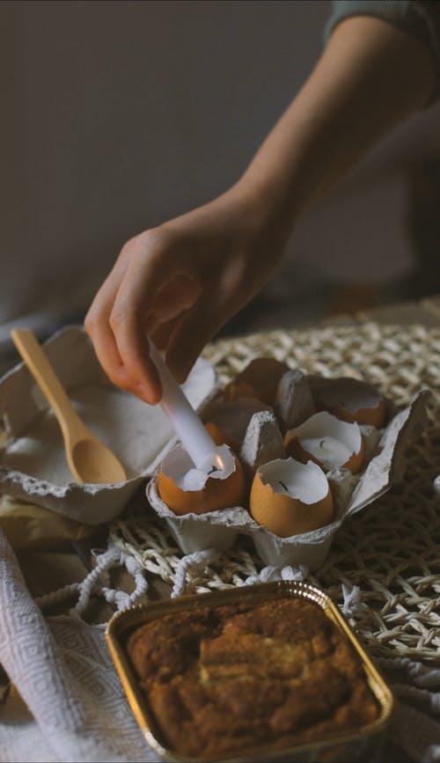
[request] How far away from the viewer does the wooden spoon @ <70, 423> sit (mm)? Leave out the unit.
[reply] 747
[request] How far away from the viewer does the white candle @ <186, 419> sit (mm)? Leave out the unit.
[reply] 675
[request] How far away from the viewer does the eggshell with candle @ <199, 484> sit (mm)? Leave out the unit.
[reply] 655
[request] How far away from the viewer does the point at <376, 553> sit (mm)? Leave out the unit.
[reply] 669
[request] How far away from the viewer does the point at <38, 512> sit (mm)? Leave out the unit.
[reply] 697
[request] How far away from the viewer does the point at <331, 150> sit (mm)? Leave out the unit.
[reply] 816
